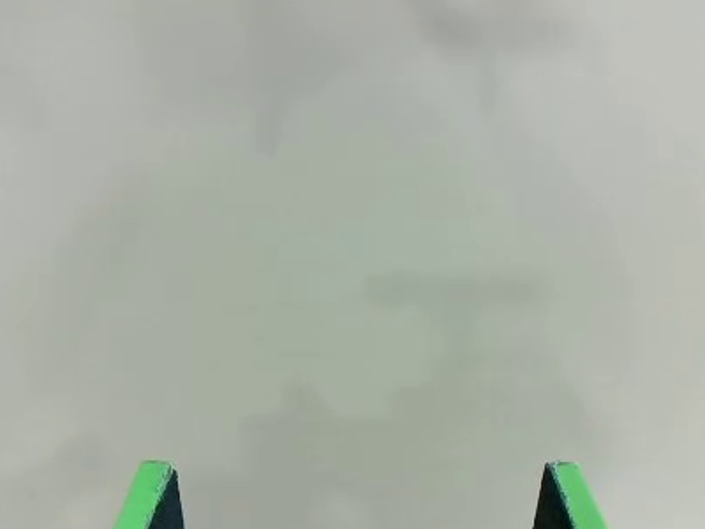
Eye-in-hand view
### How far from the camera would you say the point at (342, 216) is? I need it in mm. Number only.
284

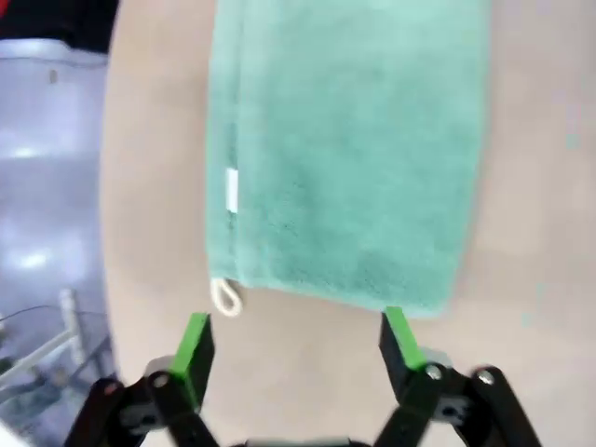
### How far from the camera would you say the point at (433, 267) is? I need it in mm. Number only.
221

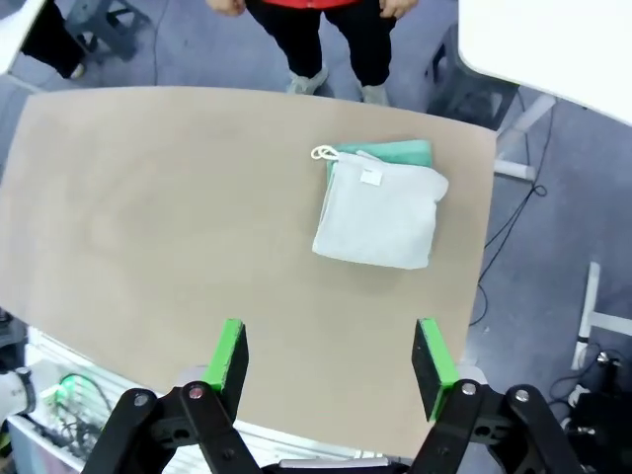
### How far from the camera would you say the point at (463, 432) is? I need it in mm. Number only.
79

